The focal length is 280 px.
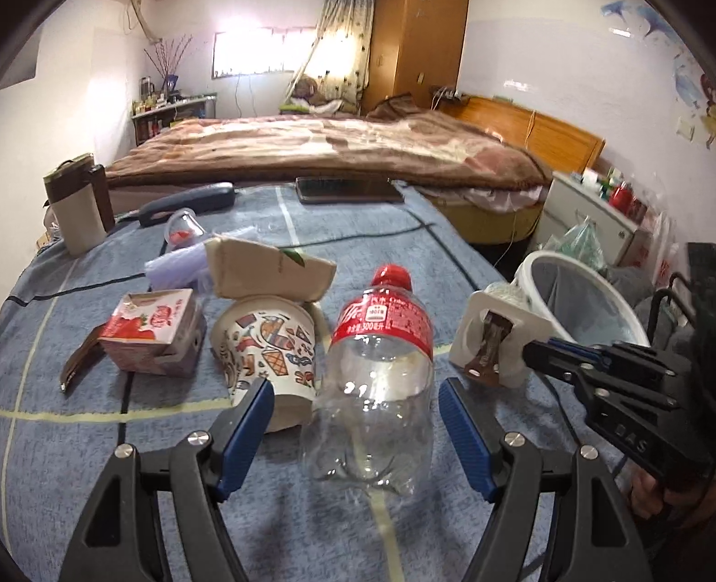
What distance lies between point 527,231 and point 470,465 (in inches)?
44.55

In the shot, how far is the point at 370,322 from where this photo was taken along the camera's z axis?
5.49 inches

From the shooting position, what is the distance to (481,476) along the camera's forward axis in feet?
0.195

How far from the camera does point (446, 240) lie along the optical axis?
1.021ft

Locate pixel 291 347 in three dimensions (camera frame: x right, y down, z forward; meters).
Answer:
(-0.038, 0.032, 0.156)

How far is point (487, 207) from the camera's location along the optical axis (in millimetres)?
843

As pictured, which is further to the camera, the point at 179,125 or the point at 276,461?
the point at 179,125

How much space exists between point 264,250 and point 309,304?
0.230 ft

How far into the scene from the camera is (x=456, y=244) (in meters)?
0.308

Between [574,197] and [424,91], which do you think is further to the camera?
[424,91]

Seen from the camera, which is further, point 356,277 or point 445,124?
point 445,124

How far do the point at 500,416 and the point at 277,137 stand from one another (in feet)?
3.924

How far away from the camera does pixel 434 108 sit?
5.950ft

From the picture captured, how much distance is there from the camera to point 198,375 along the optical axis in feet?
0.525

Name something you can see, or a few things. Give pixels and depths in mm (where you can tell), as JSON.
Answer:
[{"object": "pale bag", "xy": [583, 295], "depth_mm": 353}, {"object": "brown wrapper", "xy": [80, 359]}, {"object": "strawberry-printed drink box", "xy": [151, 330], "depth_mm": 141}, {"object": "patterned paper cup", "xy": [272, 346], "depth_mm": 150}, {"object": "beige folded paper carton", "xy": [268, 270], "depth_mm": 173}, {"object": "white plastic yogurt tub", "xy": [489, 334], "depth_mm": 161}]

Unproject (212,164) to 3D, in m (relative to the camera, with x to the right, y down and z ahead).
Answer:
(-0.372, -0.332, 0.605)

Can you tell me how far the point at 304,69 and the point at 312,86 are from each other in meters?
0.245

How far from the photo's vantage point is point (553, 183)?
80.3 centimetres
